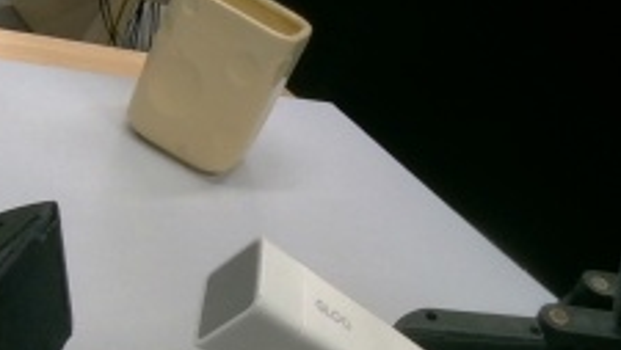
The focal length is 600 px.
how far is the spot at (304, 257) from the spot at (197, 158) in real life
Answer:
9.6 centimeters.
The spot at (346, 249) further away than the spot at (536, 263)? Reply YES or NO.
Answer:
NO.
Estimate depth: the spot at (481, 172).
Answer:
125.4 centimeters.
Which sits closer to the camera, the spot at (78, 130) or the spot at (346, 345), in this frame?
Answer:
The spot at (346, 345).
